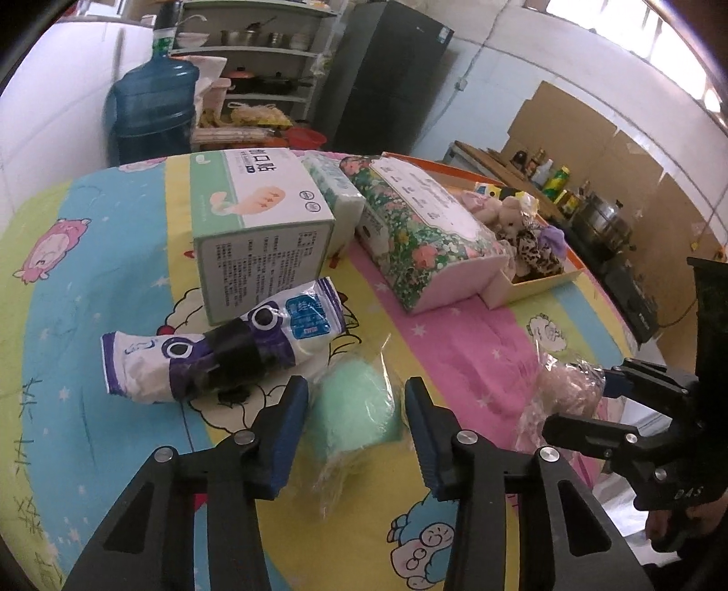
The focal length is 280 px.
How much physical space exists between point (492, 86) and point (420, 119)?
678 mm

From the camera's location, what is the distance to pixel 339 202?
0.17 m

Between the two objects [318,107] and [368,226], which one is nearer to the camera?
[368,226]

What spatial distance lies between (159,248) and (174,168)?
13.4 cm

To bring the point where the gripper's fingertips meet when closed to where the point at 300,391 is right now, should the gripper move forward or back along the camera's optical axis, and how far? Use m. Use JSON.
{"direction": "back", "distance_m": 0.024}

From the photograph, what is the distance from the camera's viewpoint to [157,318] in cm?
13.2

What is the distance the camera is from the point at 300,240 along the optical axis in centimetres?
12.6

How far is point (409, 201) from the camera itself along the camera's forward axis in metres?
0.18

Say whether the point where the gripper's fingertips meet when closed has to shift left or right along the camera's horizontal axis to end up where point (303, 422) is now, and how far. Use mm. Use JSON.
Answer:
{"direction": "left", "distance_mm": 22}

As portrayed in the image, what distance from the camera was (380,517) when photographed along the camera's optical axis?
110 mm

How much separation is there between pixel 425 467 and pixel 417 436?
1.4 centimetres

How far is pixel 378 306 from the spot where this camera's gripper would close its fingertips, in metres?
0.07

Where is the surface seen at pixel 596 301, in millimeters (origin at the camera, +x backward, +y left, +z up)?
(-374, -429, 18)

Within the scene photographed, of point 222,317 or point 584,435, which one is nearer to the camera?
point 584,435

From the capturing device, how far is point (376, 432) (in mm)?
100

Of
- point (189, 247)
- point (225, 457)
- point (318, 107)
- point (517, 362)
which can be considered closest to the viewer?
point (225, 457)

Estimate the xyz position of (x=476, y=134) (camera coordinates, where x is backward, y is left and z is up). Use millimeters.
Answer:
(-1515, -800, 1207)

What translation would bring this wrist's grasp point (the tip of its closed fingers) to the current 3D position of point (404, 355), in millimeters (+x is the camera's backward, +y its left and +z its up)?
(-43, -29, 7)

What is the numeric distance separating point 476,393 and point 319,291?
123 millimetres

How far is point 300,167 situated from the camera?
0.14m

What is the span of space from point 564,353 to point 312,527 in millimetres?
282

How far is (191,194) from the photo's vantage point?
10.9cm

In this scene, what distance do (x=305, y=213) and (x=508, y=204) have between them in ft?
0.77

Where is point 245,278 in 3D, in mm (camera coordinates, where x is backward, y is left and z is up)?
(-127, 54, 16)

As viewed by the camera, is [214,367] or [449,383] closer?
[214,367]

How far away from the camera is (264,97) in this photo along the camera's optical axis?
1.35m

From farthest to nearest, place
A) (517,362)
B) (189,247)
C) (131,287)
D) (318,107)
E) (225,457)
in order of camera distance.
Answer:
(318,107), (517,362), (189,247), (131,287), (225,457)
